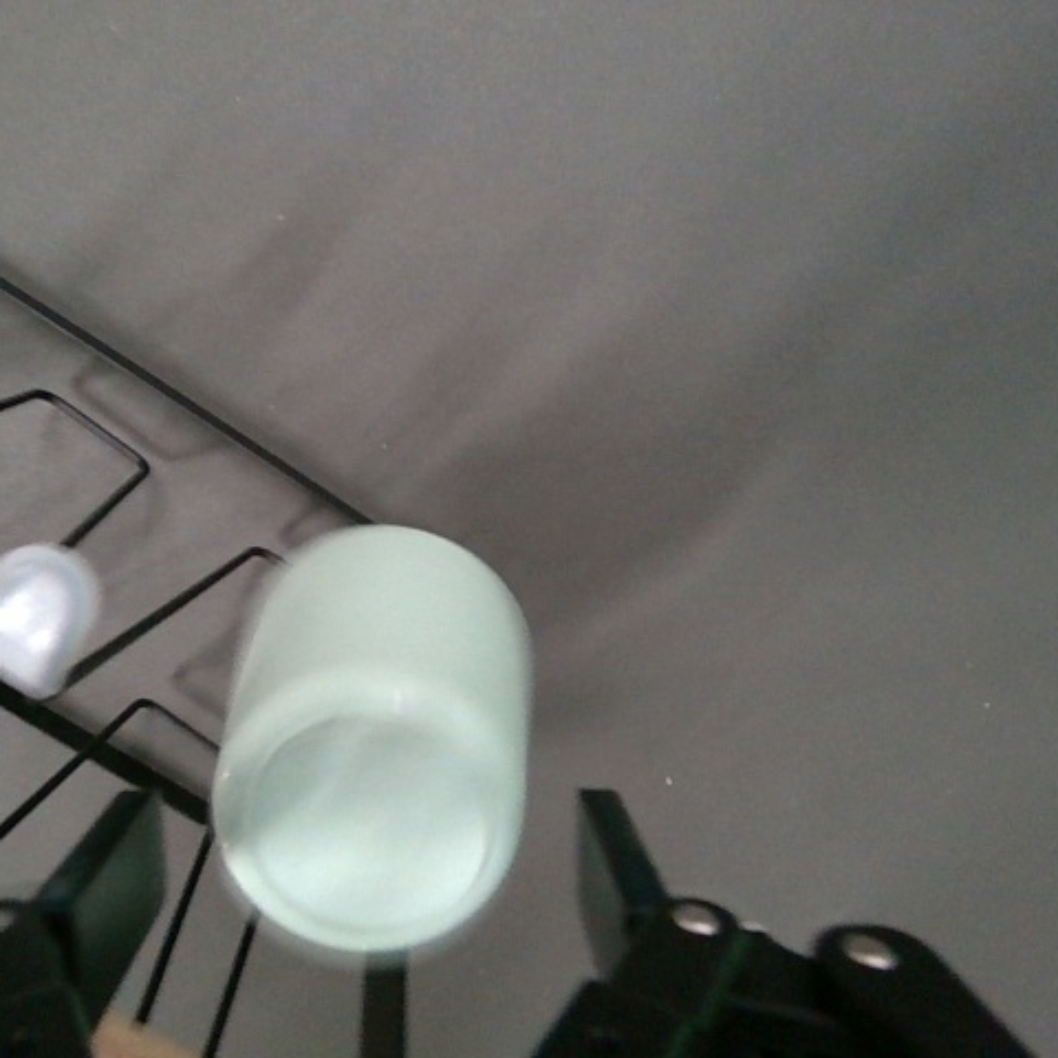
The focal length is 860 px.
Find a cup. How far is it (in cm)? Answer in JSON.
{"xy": [373, 748], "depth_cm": 15.0}
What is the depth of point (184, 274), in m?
0.28
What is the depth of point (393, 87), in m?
0.27
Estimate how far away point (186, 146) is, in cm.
26.8
